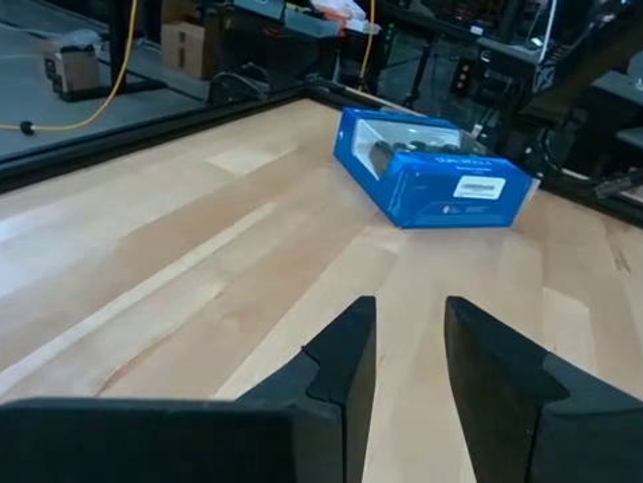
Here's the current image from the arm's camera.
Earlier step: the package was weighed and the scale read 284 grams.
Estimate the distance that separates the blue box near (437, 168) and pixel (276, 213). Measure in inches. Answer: 6.6
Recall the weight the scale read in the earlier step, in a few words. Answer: 284 grams
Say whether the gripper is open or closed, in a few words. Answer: It is open.
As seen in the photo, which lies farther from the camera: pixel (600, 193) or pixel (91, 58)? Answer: pixel (91, 58)
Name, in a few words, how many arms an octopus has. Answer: Eight arms
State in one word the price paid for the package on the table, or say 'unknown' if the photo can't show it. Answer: Unknown
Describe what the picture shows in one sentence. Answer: A black gripper points across a light wooden tabletop toward a blue box with a clear window, with cluttered equipment in the background.
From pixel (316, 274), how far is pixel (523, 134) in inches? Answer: 18.3
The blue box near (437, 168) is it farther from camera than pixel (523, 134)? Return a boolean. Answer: False
